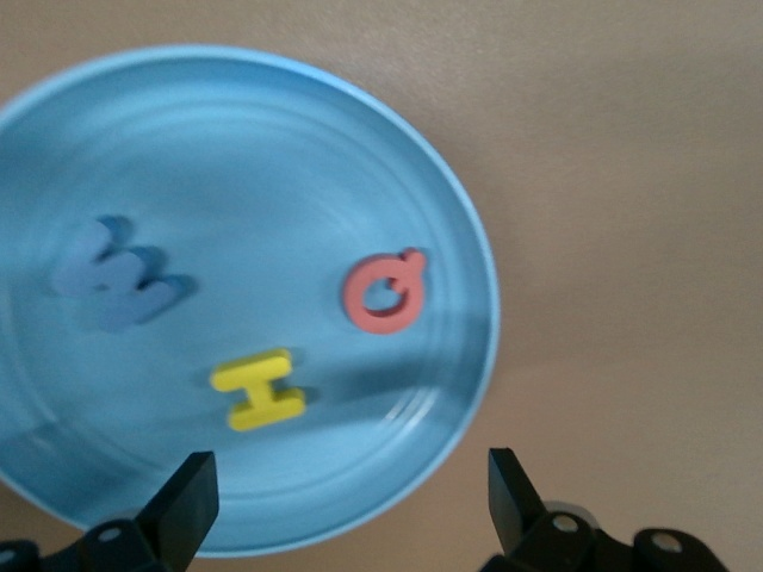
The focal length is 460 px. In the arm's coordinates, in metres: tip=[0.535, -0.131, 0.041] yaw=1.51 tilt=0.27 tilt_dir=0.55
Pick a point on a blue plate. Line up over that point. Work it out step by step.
Blue plate: at (247, 163)
Spot straight below the gripper: (343, 392)
Offset right in the picture ≈ -0.031 m
Offset up in the picture ≈ 0.098 m
Picture right, in the arm's axes = (cos(yaw), sin(yaw)) = (cos(1.51), sin(1.51)) = (0.061, 0.998)
Picture up, in the arm's axes = (-sin(yaw), cos(yaw)) = (-0.998, 0.061)
Move = offset right · picture right + offset up · picture up = -0.031 · (0.061, 0.998) + 0.098 · (-0.998, 0.061) = (-0.100, -0.025) m
Target = tip + move = (0.535, -0.131) + (-0.100, -0.025) = (0.435, -0.156) m
Distance to move = √((-0.100)² + (-0.025)²) = 0.103 m
Lined up before the move (within 0.02 m)? 0.103 ≥ 0.02, so no
